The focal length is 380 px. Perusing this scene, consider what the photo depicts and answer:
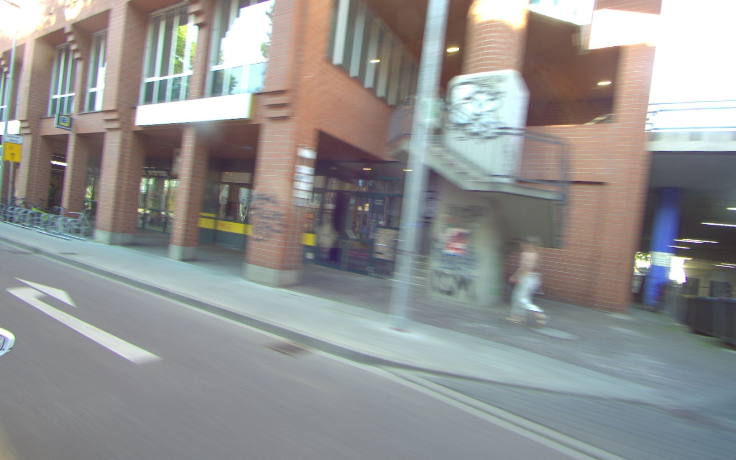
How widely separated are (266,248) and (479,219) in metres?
4.88

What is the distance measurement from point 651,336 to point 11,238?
57.6 feet

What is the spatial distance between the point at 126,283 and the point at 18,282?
159 centimetres

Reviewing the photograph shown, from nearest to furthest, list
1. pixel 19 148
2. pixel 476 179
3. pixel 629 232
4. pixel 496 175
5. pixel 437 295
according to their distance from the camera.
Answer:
pixel 496 175 < pixel 476 179 < pixel 437 295 < pixel 629 232 < pixel 19 148

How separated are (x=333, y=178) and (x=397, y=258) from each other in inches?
148

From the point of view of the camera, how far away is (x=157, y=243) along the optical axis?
1446 centimetres

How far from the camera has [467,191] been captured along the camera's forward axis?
766 centimetres

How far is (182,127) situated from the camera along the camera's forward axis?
35.5ft

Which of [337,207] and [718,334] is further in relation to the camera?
[337,207]

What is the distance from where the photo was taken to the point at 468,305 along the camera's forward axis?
28.2 feet

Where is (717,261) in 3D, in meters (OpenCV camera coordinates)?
(30.04, 1.78, 32.65)

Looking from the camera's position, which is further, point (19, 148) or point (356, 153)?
point (19, 148)

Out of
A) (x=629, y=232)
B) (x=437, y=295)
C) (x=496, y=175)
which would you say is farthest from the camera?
(x=629, y=232)

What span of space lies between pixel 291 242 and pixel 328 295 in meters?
1.38

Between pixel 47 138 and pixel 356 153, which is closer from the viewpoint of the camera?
pixel 356 153

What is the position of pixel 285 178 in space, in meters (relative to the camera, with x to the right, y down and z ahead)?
(-1.86, -1.30, 8.31)

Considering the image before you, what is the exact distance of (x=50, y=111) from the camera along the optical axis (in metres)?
16.4

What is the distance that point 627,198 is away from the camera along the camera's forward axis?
1050 centimetres

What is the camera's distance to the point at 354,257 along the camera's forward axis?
49.6 feet

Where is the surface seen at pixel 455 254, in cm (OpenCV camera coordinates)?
(203, 32, 899)

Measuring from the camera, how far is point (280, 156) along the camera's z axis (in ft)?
27.7

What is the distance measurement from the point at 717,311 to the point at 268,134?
13998 mm

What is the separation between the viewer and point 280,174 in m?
8.39
